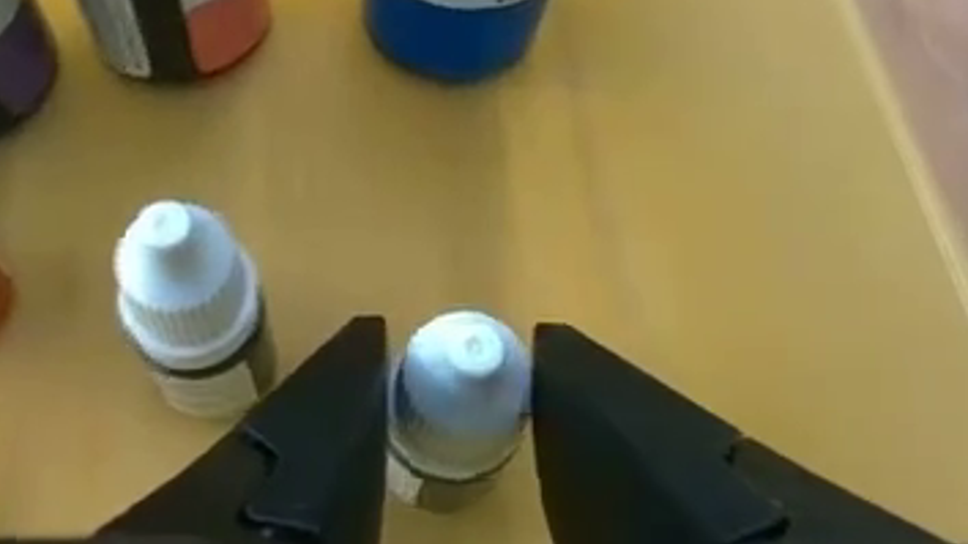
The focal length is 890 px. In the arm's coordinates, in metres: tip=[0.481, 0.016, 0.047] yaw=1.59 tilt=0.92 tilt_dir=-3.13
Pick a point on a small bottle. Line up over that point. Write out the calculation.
Small bottle: at (455, 405)
Where the gripper would land: (477, 368)
Gap right in the picture ≈ -0.004 m
Gap up in the picture ≈ -0.007 m
Picture right, in the arm's axes = (cos(yaw), sin(yaw)) = (cos(1.59), sin(1.59)) = (-0.019, 1.000)
Picture up, in the arm's axes = (-sin(yaw), cos(yaw)) = (-1.000, -0.019)
Move = gap right × picture right + gap up × picture up = -0.004 × (-0.019, 1.000) + (-0.007) × (-1.000, -0.019) = (0.007, -0.004) m
New position = tip + move = (0.481, 0.016) + (0.007, -0.004) = (0.488, 0.012) m
Distance to move = √(0.007² + (-0.004)²) = 0.008 m
Lined up before moving (within 0.02 m)? 0.008 < 0.02, so yes
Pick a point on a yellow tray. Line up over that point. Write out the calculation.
Yellow tray: at (715, 261)
Where the gripper would land: (477, 368)
Gap right in the picture ≈ 0.046 m
Gap up in the picture ≈ 0.034 m
Picture right, in the arm's axes = (cos(yaw), sin(yaw)) = (cos(1.59), sin(1.59)) = (-0.019, 1.000)
Picture up, in the arm's axes = (-sin(yaw), cos(yaw)) = (-1.000, -0.019)
Move = gap right × picture right + gap up × picture up = 0.046 × (-0.019, 1.000) + 0.034 × (-1.000, -0.019) = (-0.035, 0.045) m
New position = tip + move = (0.481, 0.016) + (-0.035, 0.045) = (0.446, 0.061) m
Distance to move = √((-0.035)² + 0.045²) = 0.057 m
Lined up before moving (within 0.02 m)? 0.057 ≥ 0.02, so no
